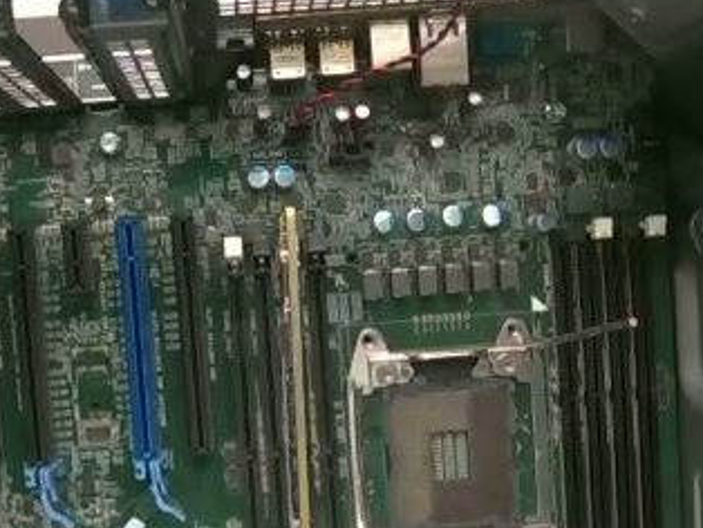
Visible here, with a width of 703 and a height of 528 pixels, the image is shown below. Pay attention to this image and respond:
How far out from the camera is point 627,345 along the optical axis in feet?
1.159

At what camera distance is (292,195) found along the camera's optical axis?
33.9cm

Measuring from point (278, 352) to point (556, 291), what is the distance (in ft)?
0.360

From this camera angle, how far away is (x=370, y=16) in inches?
12.26

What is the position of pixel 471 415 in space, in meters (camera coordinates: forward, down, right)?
(0.345, 0.059, 0.046)

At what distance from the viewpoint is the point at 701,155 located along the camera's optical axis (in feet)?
1.104

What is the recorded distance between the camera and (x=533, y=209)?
0.351 m

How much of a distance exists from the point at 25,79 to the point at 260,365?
135 millimetres

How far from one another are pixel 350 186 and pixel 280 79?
0.049 meters

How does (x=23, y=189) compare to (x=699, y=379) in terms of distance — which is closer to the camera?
(x=23, y=189)

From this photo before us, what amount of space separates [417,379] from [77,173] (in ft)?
0.500

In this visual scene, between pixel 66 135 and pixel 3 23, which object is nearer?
pixel 3 23

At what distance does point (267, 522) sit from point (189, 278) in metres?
0.099

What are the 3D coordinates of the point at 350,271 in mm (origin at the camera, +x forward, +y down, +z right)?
(342, 3, -1)

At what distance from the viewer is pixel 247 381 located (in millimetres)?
335

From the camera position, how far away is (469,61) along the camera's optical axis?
0.347m

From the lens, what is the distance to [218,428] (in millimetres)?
335

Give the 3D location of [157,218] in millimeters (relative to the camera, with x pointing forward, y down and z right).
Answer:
(333, -17, -74)

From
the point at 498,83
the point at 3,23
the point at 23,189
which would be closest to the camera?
the point at 3,23

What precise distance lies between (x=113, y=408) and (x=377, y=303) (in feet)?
0.360

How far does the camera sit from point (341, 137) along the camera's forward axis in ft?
1.118

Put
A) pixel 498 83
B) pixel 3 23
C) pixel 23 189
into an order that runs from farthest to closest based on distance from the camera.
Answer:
pixel 498 83 > pixel 23 189 > pixel 3 23
